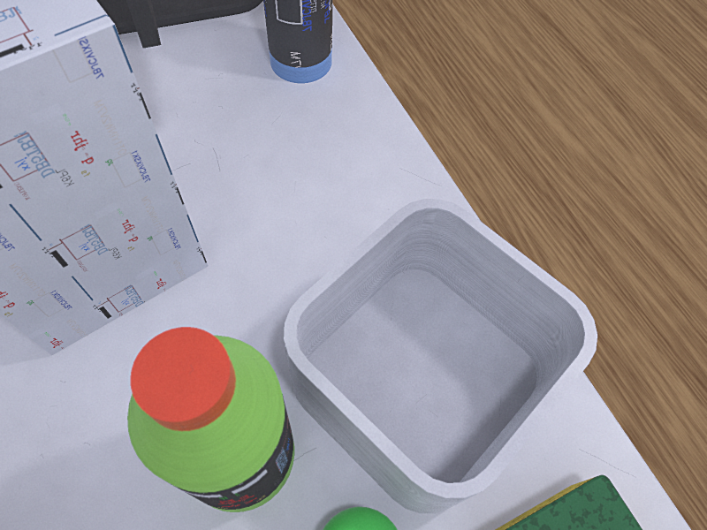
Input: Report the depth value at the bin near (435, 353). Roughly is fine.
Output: 33 centimetres
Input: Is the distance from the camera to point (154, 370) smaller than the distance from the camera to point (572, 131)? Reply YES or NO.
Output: YES
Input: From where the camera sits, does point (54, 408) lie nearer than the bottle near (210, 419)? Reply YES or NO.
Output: NO
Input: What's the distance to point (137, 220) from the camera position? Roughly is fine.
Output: 28 centimetres
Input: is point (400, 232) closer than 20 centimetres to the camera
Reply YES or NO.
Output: NO
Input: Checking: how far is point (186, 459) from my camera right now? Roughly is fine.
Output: 19 centimetres
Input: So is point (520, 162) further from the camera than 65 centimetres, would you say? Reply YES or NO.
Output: YES
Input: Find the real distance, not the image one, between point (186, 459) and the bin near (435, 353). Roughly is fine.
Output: 17 centimetres
